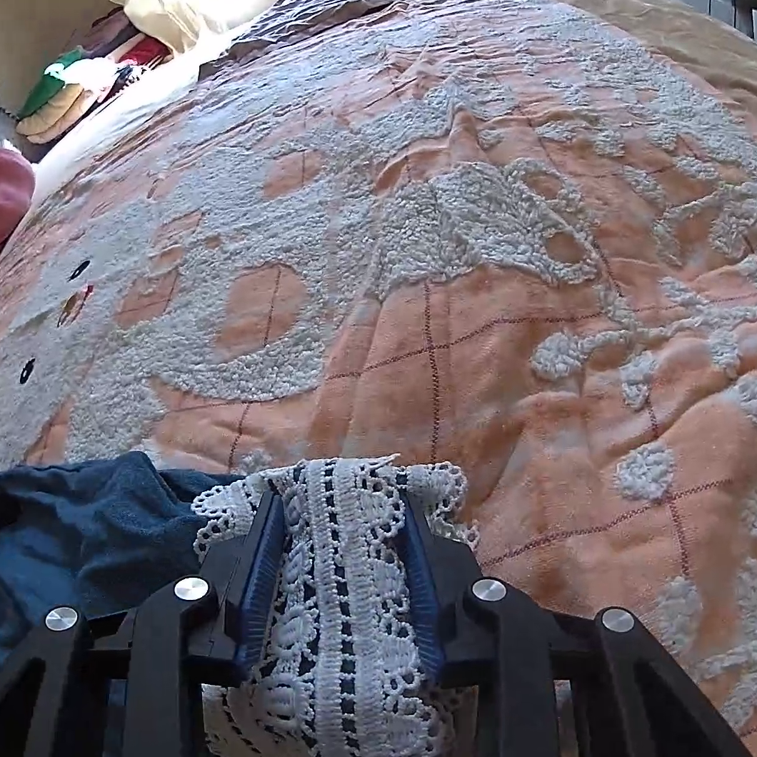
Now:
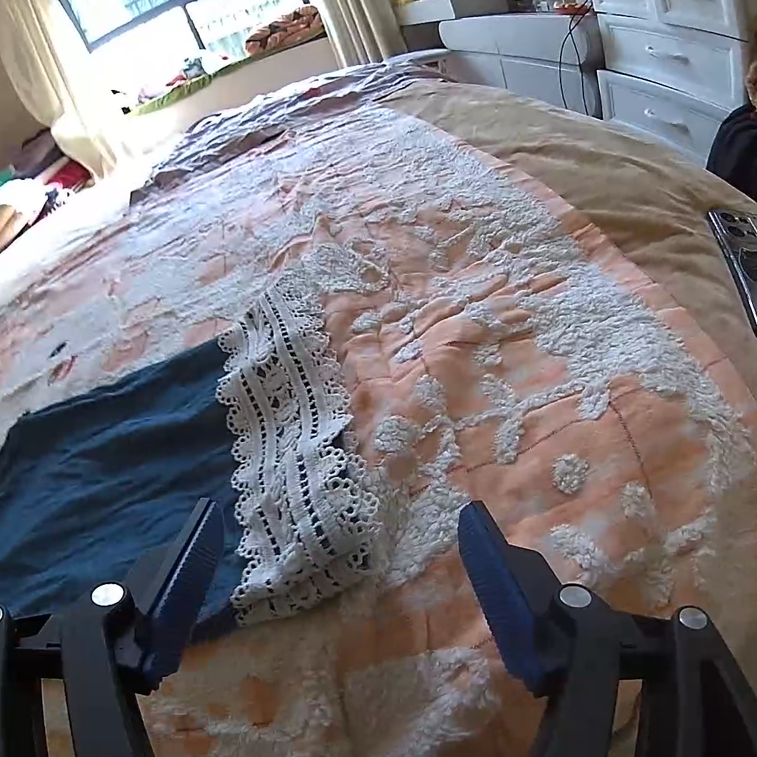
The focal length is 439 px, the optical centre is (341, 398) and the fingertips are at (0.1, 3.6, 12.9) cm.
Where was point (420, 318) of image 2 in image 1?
[662, 383]
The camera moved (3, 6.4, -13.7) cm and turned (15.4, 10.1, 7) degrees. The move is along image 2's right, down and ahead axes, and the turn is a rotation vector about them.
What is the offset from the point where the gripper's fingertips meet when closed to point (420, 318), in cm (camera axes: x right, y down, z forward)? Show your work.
Same point in image 1: (662, 383)
Lens distortion: significant, but it mostly cancels in the depth
Without the rotation = (662, 383) rotated by (-15.4, -10.1, -7) degrees = (563, 467)
Parallax in y = 467 - 318 = 149 px
Pixels from centre = 467 - 398 = 69 px
Depth = (focal length × move down - pixels from centre × move ahead) / parallax = (439 × 6.4 - 69 × (-13.7)) / 149 = (2809.6 - (-945.3)) / 149 = 3754.9 / 149 = 25.2 cm
Right of the camera = (x - centre x) × depth / focal length = (420 - 341) × 25.2 / 439 = 4.5 cm
Down from the camera = (y - centre y) × depth / focal length = (318 - 398) × 25.2 / 439 = -4.6 cm
Offset = (right, down, depth) - fingertips = (4.5, -4.6, 25.2) - (0.1, 3.6, 12.9) = (4.4, -8.2, 12.3) cm
Is that point where the fingertips would close? no
